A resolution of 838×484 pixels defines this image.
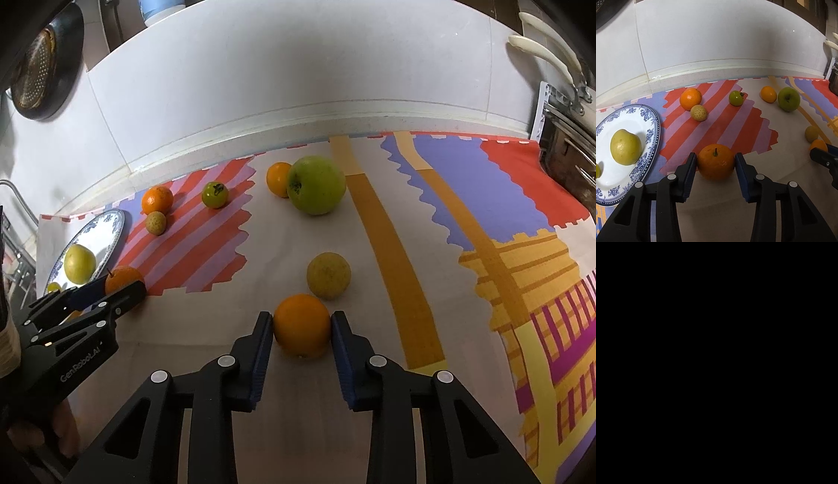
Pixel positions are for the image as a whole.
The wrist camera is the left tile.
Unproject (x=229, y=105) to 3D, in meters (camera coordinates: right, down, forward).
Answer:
(-0.087, -0.184, 0.226)

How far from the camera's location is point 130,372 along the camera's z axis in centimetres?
12.1

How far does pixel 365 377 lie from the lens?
0.234ft

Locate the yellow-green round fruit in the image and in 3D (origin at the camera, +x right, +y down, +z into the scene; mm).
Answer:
(328, 275), at (16, 11, 130)

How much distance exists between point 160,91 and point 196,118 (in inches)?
2.69

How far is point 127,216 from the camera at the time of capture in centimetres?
25.5

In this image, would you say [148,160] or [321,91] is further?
[148,160]

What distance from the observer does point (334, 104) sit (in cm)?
23.6

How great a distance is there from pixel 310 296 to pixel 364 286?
4.2 cm

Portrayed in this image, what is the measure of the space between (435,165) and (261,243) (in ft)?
0.700

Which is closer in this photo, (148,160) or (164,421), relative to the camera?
(164,421)

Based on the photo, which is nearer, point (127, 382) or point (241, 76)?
point (127, 382)

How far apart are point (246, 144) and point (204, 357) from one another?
24.2 centimetres

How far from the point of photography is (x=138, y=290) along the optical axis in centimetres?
14.8

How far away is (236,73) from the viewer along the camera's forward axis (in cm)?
19.6

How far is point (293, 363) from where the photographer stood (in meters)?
0.119

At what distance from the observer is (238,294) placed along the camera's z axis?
0.153m

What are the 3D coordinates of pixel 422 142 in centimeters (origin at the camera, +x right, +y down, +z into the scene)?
(15.7, -14.6, 24.1)
